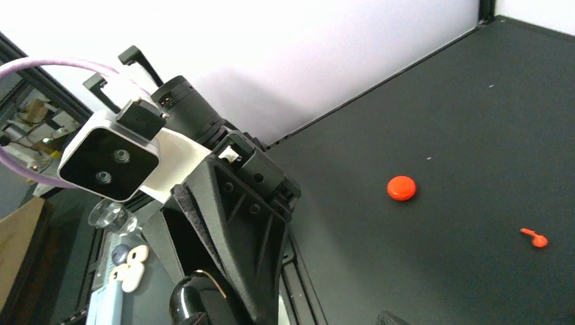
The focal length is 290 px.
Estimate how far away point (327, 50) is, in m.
0.74
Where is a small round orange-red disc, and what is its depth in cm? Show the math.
Pixel: (402, 187)
Edges: (387, 188), (415, 188)
Apparent span = 415 - 387 = 28 px
Physical span ≈ 4.9 cm
Distance from the camera = focal length * physical span / apparent span = 290 * 4.9 / 28 = 50.8 cm
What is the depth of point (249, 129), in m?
0.82
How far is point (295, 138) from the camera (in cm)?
77.7
